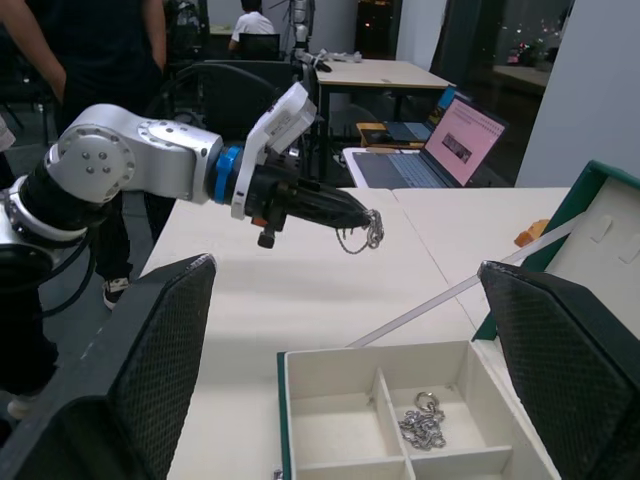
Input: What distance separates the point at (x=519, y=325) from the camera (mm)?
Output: About 86 millimeters.
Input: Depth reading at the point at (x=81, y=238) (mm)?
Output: About 329 millimeters.
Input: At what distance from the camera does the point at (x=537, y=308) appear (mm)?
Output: About 79 millimeters.
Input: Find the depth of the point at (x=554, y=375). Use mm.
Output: About 74 millimeters.
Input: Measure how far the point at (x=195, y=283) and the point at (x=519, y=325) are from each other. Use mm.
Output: About 72 millimeters.
